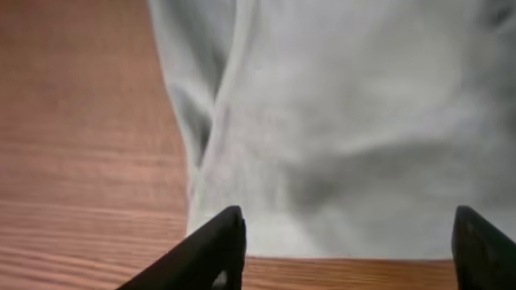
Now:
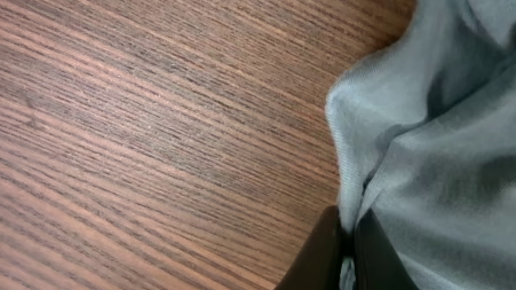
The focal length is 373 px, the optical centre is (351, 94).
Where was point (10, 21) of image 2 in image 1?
out of view
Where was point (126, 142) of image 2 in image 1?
out of view
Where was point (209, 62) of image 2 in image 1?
out of view
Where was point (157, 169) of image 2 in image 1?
out of view
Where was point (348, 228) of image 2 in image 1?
on the gripper
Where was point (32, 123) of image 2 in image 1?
out of view
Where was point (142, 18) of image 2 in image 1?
out of view
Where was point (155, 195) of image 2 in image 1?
out of view
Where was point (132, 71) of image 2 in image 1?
out of view
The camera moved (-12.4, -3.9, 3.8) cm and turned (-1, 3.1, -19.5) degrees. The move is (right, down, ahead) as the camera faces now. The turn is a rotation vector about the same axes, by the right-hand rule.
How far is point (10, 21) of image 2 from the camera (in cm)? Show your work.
In image 1: out of view, so can't triangulate
Estimated depth ~ 9.8 cm
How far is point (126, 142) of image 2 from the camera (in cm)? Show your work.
In image 1: out of view, so can't triangulate
Estimated depth ~ 10.8 cm
